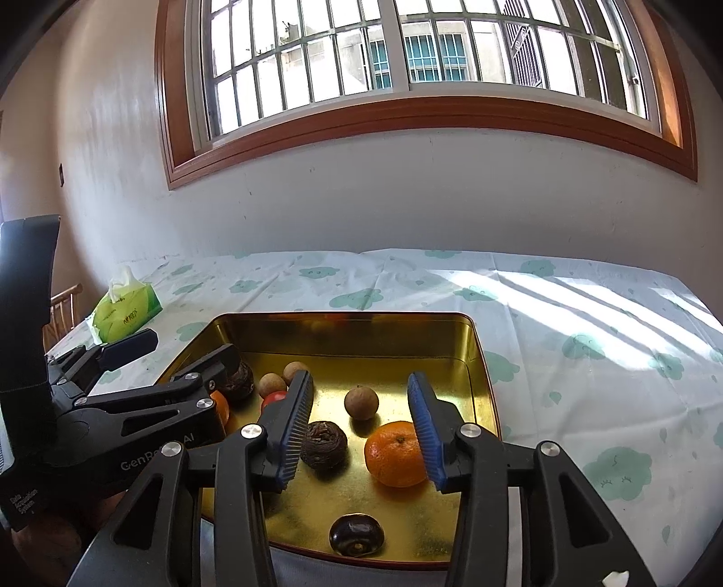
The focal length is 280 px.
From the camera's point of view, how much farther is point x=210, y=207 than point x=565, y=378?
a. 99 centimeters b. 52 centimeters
b

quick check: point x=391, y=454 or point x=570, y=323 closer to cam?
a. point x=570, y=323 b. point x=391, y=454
b

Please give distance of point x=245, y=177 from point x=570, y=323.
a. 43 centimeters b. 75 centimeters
b

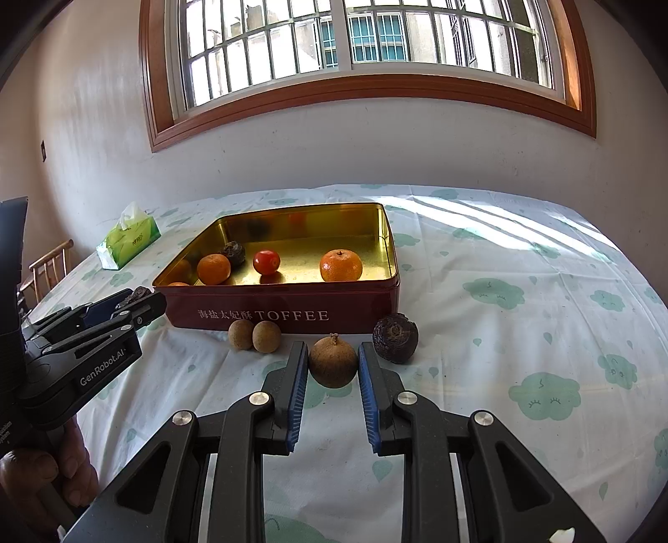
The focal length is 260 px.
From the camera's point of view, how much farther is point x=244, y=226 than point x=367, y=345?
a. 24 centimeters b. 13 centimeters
a

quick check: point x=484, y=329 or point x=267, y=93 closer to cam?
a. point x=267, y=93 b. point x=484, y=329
b

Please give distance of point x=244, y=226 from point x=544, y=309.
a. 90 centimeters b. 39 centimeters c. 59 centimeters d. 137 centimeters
b

